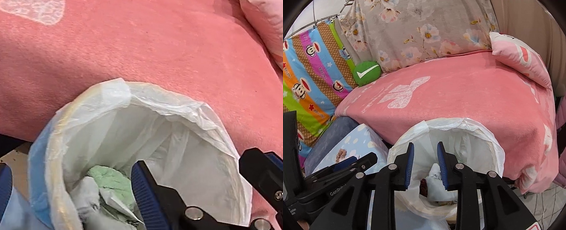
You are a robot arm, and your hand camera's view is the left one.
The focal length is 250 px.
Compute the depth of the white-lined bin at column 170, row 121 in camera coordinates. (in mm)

351 mm.

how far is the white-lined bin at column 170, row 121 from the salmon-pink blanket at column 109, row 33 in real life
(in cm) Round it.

16 cm.

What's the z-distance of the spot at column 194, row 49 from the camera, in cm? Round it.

42 cm.

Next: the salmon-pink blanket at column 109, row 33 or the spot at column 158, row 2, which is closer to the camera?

The salmon-pink blanket at column 109, row 33.

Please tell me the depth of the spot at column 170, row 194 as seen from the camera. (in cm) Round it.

10 cm.

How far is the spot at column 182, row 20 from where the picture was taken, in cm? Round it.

47 cm.

